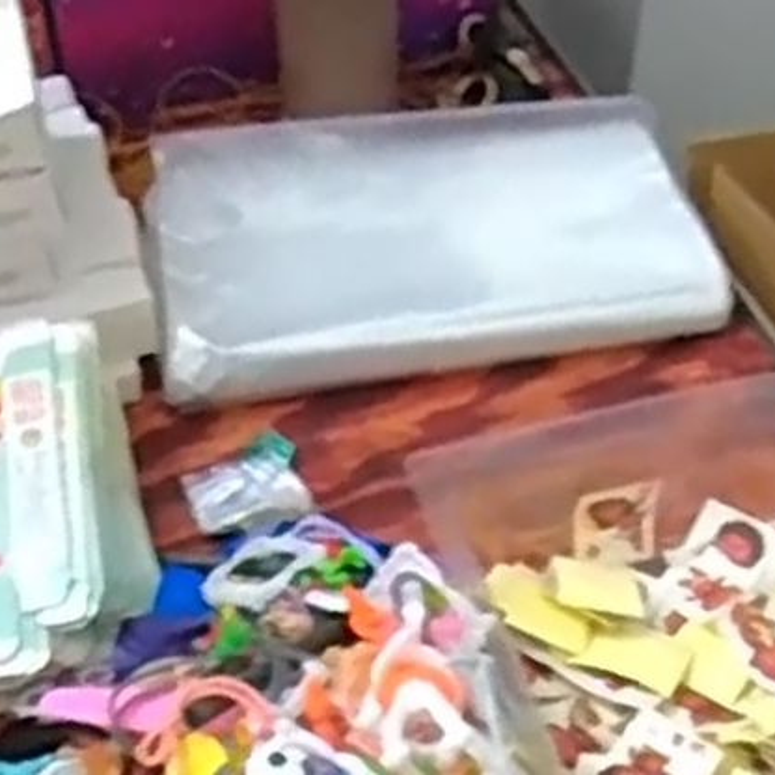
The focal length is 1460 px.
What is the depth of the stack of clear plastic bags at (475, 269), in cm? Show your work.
Opposite edges: (152, 273), (696, 212)
Real span ≈ 25.2 cm
Apparent span = sqrt((696 - 152)^2 + (273 - 212)^2) = 547 px
Depth = focal length * real span / apparent span = 1460 * 25.2 / 547 = 67.3 cm
